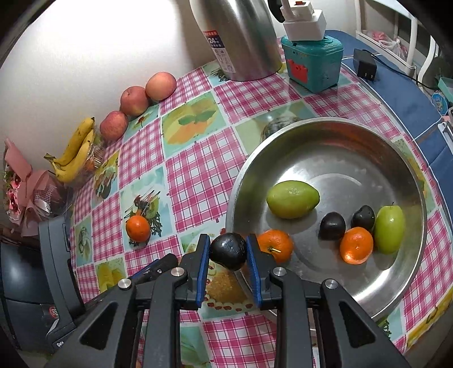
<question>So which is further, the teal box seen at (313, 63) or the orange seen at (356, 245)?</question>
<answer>teal box</answer>
